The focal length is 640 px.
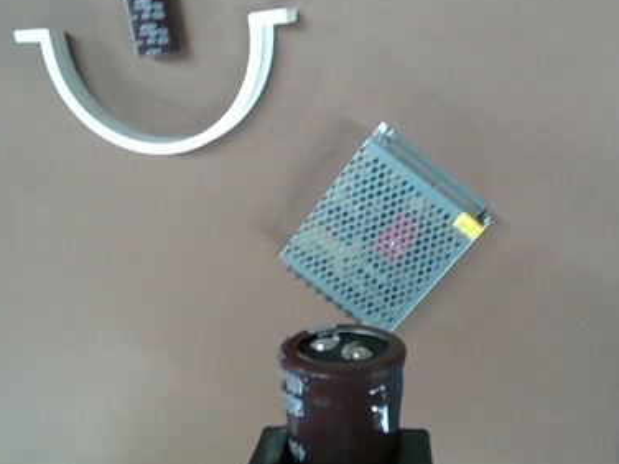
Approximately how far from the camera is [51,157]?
1.711 feet

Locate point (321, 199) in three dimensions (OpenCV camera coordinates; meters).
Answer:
(0.010, -0.022, 0.439)

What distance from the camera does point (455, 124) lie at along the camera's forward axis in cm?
43.7

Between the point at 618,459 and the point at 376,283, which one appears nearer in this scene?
the point at 376,283

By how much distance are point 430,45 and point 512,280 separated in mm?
180

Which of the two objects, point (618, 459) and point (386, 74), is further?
point (618, 459)

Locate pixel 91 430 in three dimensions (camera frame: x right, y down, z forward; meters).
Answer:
(-0.196, 0.180, 0.599)

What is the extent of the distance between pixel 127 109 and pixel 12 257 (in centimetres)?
17.1

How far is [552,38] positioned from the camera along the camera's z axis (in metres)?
0.405

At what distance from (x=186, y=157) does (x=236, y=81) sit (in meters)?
0.070

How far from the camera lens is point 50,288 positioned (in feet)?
1.839

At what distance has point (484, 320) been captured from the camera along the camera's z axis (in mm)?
477

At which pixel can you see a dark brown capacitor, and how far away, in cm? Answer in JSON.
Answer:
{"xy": [343, 412], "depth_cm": 13.7}

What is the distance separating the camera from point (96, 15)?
0.478 metres

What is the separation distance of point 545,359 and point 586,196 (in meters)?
0.132

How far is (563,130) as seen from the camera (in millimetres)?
421

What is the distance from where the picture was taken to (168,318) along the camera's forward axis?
0.542 metres

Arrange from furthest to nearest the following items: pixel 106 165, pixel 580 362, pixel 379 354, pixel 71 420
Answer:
pixel 71 420, pixel 106 165, pixel 580 362, pixel 379 354
